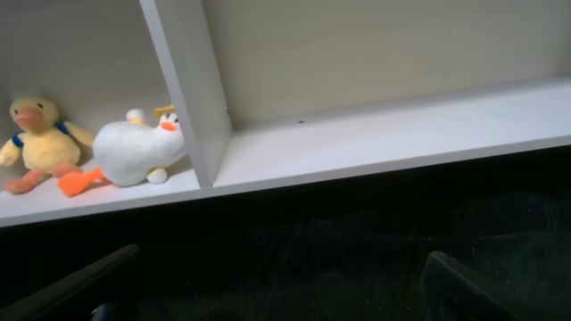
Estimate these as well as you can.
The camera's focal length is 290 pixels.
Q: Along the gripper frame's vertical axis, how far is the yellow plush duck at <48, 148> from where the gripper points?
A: The gripper's vertical error to the yellow plush duck at <48, 148>, expressed in its own frame, is 9 cm down.
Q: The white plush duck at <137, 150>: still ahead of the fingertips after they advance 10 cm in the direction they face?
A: Yes.
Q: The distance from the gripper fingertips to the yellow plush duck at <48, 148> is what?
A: From the end effector fingertips to the yellow plush duck at <48, 148> it is 43 cm.
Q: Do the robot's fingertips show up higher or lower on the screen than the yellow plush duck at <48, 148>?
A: The robot's fingertips are lower in the image.
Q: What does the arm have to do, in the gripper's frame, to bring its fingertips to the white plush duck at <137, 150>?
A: Measured from the fingertips in the gripper's own frame, the white plush duck at <137, 150> lies 17 cm to the left, 7 cm down and 22 cm forward.
